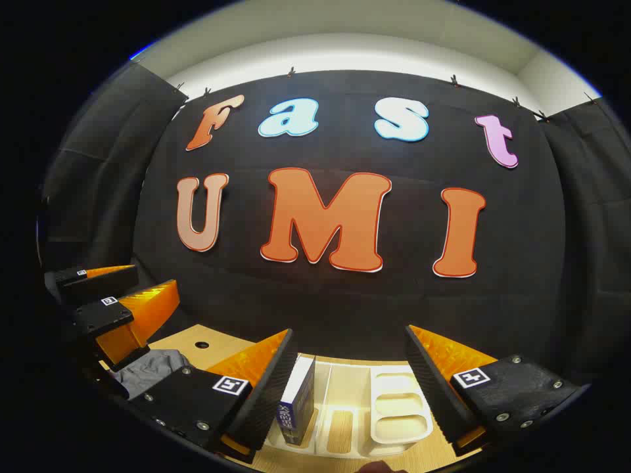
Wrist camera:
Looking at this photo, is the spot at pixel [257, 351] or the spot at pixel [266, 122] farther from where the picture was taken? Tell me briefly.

My answer is the spot at pixel [266, 122].

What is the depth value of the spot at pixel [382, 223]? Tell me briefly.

That's 56.8 cm.

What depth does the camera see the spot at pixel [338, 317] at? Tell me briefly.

About 61.2 cm from the camera.

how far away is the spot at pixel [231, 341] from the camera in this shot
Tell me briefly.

Somewhere near 67.2 cm.

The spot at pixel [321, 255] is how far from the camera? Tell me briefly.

60.5 cm, roughly.

